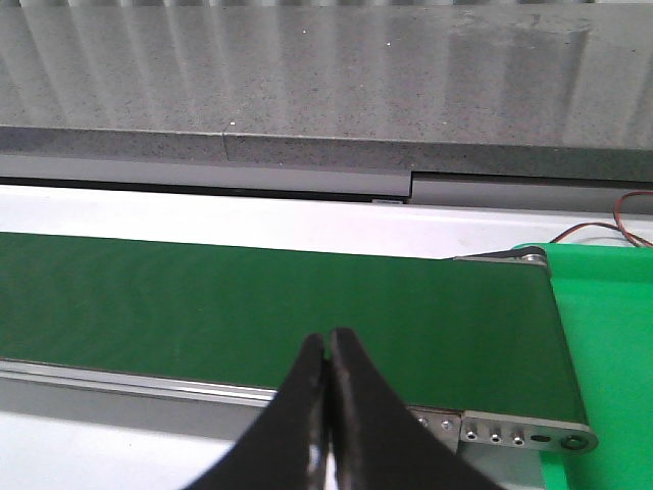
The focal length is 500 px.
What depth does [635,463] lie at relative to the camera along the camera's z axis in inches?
14.18

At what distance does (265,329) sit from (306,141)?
27.5 cm

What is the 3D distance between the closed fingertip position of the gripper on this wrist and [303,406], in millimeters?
37

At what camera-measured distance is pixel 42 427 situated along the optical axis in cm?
41.1

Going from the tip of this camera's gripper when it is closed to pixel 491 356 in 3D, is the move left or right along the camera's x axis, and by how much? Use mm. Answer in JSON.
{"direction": "right", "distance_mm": 116}

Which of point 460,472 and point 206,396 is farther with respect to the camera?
point 206,396

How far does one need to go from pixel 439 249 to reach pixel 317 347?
1.585 ft

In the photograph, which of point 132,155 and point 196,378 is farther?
point 132,155

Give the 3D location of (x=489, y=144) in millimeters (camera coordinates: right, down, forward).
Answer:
(183, -98, 558)

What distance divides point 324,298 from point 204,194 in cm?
33.2

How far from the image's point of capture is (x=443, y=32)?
88.6 centimetres

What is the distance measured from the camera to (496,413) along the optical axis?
322 millimetres

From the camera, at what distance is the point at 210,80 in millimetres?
747

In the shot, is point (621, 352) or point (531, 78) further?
point (531, 78)

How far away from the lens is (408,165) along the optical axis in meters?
0.590

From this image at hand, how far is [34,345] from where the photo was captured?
1.269 ft

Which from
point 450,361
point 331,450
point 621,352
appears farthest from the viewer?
point 621,352

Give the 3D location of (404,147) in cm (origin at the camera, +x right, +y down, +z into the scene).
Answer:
(9.3, -9.8, 57.7)

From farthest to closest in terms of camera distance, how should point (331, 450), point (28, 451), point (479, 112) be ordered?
point (479, 112), point (28, 451), point (331, 450)

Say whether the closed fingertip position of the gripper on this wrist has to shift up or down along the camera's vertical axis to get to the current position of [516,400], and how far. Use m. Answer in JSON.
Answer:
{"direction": "down", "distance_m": 0.077}

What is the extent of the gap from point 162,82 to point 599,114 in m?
0.588

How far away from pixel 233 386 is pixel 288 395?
0.284 meters

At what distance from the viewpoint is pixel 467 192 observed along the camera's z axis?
622 millimetres

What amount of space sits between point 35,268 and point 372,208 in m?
0.374

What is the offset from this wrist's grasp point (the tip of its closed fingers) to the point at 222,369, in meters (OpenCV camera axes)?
(-0.075, 0.065, 0.244)

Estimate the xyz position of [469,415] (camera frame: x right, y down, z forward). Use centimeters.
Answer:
(9.3, 11.6, 32.2)

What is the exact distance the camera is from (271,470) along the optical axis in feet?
0.210
